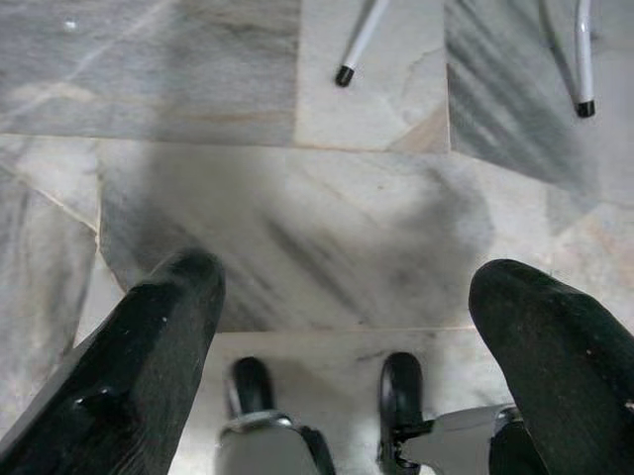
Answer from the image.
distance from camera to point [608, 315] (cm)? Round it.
7
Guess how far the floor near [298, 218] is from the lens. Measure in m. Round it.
0.69
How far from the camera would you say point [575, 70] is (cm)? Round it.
82
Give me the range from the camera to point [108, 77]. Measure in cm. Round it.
68
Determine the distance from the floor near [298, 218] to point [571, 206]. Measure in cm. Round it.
53
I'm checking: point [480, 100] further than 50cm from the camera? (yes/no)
Yes.
